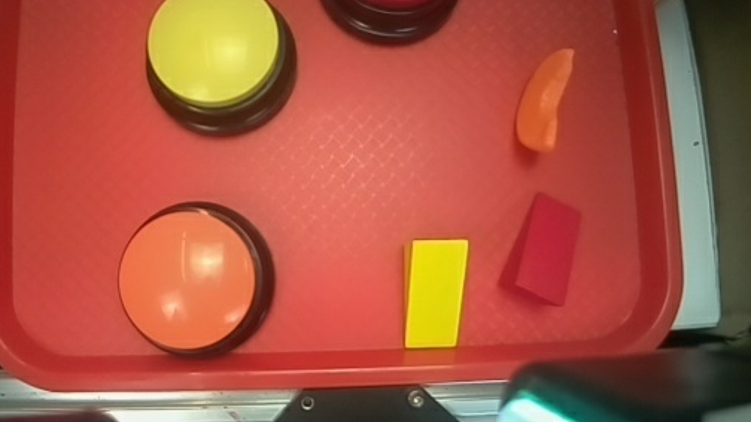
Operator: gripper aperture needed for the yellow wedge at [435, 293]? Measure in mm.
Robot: Roughly 33 mm.
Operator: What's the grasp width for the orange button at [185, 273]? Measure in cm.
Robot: About 6.8 cm.
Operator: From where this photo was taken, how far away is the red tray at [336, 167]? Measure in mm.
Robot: Somewhere near 294 mm.
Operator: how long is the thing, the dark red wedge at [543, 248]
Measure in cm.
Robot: close to 5.9 cm
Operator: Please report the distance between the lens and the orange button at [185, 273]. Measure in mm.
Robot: That's 244 mm.
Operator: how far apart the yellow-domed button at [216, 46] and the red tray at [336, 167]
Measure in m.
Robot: Roughly 0.094 m in a straight line.
